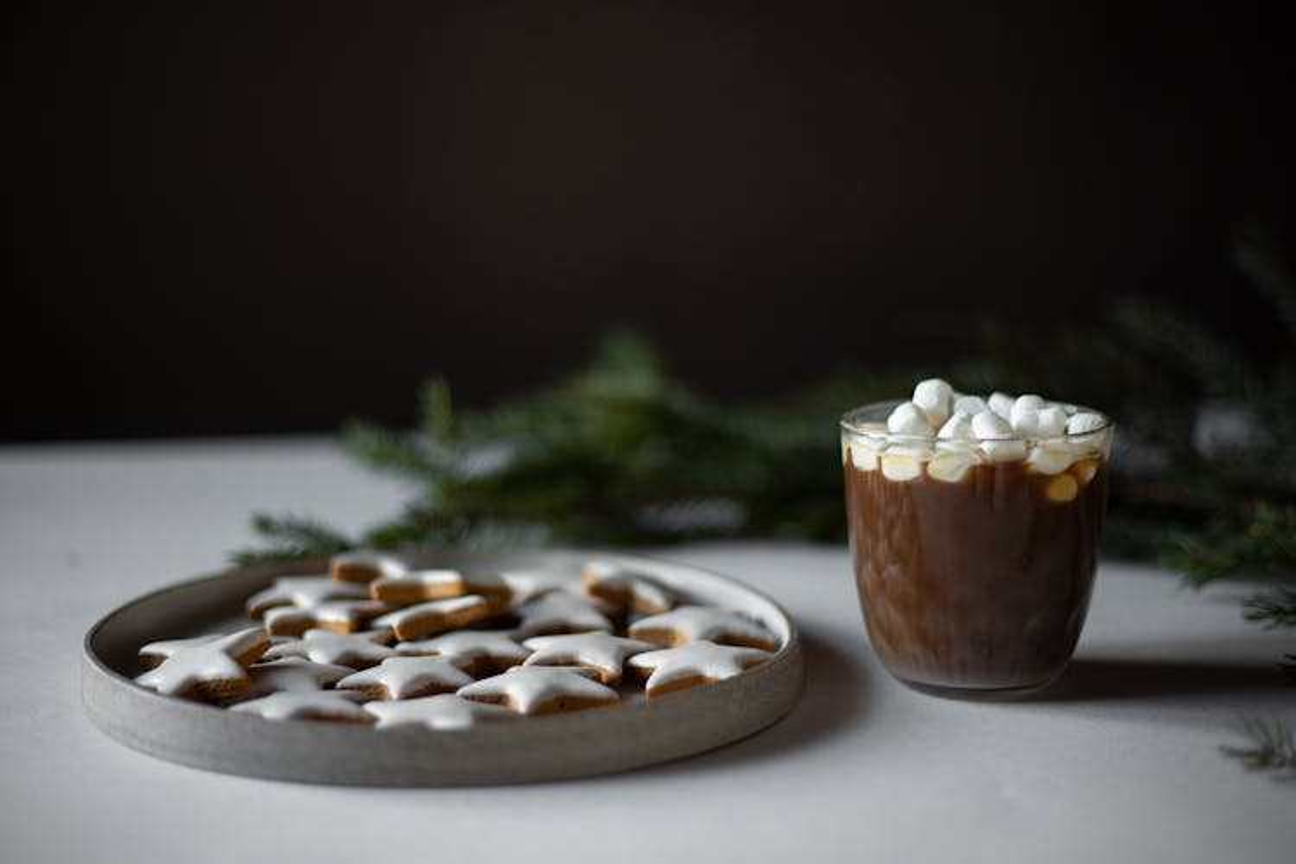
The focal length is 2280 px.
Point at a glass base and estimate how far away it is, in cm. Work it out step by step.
Location: (980, 692)
Edges: (894, 676), (1048, 688)
Apparent size = √((1048 - 894)² + (688 - 676)²) = 154 px
Real size ≈ 4.9 cm
Distance = focal length · real size / apparent size = 2280 · 4.9 / 154 = 72.5 cm
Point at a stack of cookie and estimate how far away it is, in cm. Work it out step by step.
Location: (453, 645)
Edges: (142, 660), (769, 635)
Apparent size = √((769 - 142)² + (660 - 635)²) = 627 px
Real size ≈ 20.1 cm
Distance = focal length · real size / apparent size = 2280 · 20.1 / 627 = 73.1 cm
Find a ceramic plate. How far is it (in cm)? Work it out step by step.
Location: (429, 747)
Edges: (87, 695), (797, 695)
Apparent size = 797 - 87 = 710 px
Real size ≈ 20.7 cm
Distance = focal length · real size / apparent size = 2280 · 20.7 / 710 = 66.5 cm
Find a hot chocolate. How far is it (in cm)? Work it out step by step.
Location: (973, 534)
Edges: (973, 686), (977, 400)
Apparent size = √((977 - 973)² + (686 - 400)²) = 286 px
Real size ≈ 8.9 cm
Distance = focal length · real size / apparent size = 2280 · 8.9 / 286 = 71.0 cm
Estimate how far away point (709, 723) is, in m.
0.68
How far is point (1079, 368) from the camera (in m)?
0.92
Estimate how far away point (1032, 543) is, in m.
0.70
